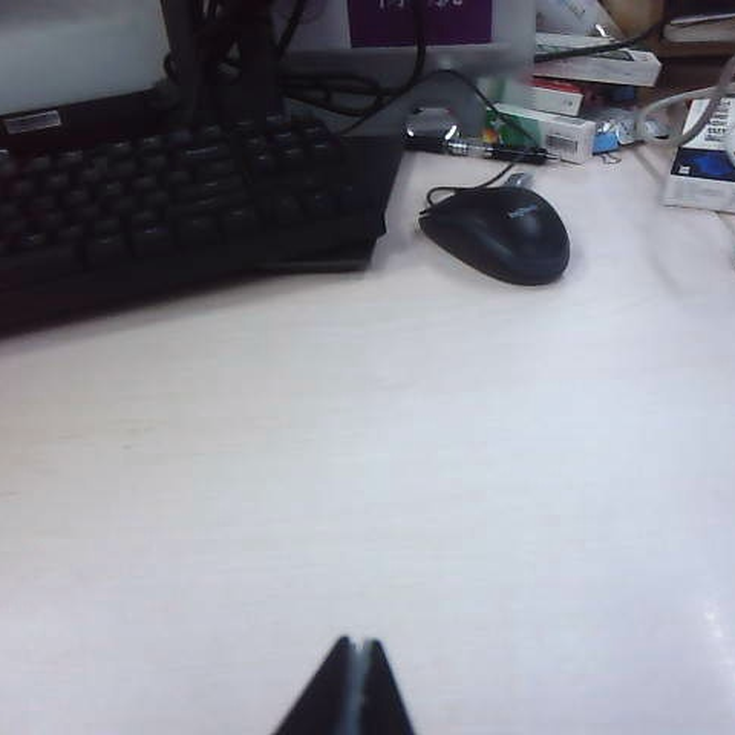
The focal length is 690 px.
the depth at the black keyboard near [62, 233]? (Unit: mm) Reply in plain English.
The distance from the camera to the black keyboard near [62, 233] is 380 millimeters.
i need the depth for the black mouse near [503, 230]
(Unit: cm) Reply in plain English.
The range from the camera to the black mouse near [503, 230] is 40.0 centimeters.
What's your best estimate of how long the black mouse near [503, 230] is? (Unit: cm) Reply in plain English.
The length of the black mouse near [503, 230] is about 8.7 centimeters.
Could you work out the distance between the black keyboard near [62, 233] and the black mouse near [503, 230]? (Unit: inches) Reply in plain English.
The black keyboard near [62, 233] and the black mouse near [503, 230] are 9.6 inches apart.
